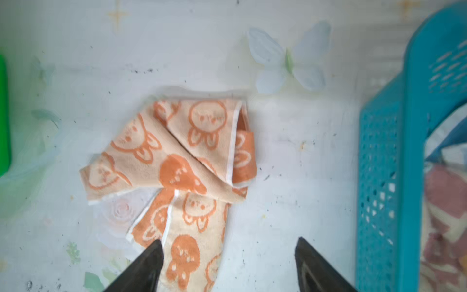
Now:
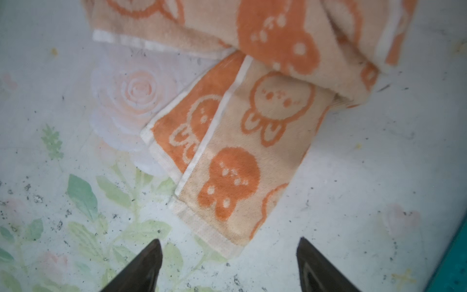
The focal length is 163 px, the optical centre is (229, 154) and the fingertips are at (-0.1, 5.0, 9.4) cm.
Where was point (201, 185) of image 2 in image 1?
[167, 265]
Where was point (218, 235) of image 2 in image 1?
out of view
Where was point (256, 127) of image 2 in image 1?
[193, 221]
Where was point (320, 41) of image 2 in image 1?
[202, 180]
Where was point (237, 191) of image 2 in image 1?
[189, 266]
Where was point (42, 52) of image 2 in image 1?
[65, 199]
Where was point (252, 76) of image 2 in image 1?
[183, 192]
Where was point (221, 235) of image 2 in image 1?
out of view
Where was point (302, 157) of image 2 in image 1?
[222, 236]
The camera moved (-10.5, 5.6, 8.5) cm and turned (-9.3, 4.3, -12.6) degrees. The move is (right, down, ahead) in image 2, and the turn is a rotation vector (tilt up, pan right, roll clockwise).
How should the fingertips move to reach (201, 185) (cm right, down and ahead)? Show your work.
Match in image 1: (167, 265)
Lens distortion: small
Without the rotation = (167, 265) rotated by (9.3, -4.3, 12.6) degrees = (139, 217)
Disparity in x = 139 - 201 = -62 px
Pixels from centre = 139 - 229 = -90 px
Depth = (focal length * move right - pixels from centre * move ahead) / disparity = (163 * (-10.5) - (-90) * 8.5) / (-62) = (-1711.5 - (-765)) / (-62) = -946.5 / (-62) = 15.3 cm
Right of the camera: about -2.6 cm
Down from the camera: about 2.7 cm
Offset = (right, down, depth) - fingertips = (-2.6, 2.7, 15.3) - (-0.1, 5.0, 9.4) = (-2.5, -2.3, 5.9) cm
If I closed now, would that point be between the fingertips? no
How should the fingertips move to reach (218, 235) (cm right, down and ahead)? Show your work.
Match in image 1: out of view, so can't triangulate
Estimated depth: about 16.3 cm
Right of the camera: about -1.1 cm
Down from the camera: about 7.5 cm
Offset = (right, down, depth) - fingertips = (-1.1, 7.5, 16.3) - (-0.1, 5.0, 9.4) = (-1.0, 2.5, 6.9) cm
If I closed now, would that point be between the fingertips? no
